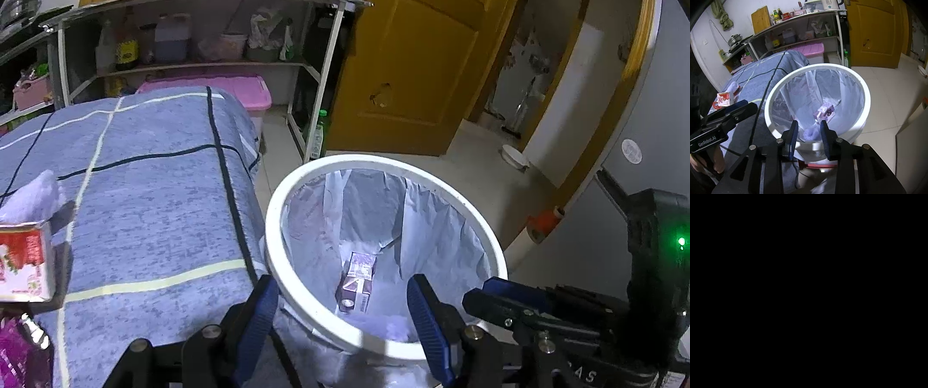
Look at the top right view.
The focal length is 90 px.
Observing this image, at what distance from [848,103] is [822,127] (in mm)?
174

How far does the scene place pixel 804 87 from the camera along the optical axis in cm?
30.6

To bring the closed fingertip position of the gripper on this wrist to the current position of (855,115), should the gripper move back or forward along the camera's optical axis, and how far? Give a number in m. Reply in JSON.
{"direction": "forward", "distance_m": 0.055}

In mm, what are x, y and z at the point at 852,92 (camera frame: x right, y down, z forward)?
(117, -21, 224)

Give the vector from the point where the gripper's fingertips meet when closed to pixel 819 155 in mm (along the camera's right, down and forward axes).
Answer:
(16, 51, -3)

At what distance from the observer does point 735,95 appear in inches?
12.04

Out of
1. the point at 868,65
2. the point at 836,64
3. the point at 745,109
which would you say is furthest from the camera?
the point at 868,65

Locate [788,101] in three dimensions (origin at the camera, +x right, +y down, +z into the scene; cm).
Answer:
(-6.1, 0.3, 28.4)

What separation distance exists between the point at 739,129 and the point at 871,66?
1374mm

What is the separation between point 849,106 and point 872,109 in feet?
1.940

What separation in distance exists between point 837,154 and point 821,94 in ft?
0.923

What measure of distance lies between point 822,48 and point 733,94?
0.873 metres

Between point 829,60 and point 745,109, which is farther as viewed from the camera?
point 829,60

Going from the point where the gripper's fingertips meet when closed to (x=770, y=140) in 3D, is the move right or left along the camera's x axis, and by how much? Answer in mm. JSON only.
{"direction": "left", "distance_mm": 82}

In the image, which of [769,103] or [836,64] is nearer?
[769,103]

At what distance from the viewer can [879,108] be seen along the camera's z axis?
62.1cm

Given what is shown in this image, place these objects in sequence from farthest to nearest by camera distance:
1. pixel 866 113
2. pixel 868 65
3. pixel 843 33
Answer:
pixel 868 65 → pixel 843 33 → pixel 866 113

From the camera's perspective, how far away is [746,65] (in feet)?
3.252

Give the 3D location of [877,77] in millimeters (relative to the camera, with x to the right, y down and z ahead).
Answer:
(823, -279, 843)

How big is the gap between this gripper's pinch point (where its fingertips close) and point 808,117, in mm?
197

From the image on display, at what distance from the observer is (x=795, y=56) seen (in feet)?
1.490

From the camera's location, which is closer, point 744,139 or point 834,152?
point 834,152

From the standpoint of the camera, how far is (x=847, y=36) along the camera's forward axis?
0.798 metres

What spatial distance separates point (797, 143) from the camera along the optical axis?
128 mm

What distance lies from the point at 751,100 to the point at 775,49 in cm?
118.1

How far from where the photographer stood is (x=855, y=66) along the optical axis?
1029 millimetres

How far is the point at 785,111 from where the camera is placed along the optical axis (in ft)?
0.882
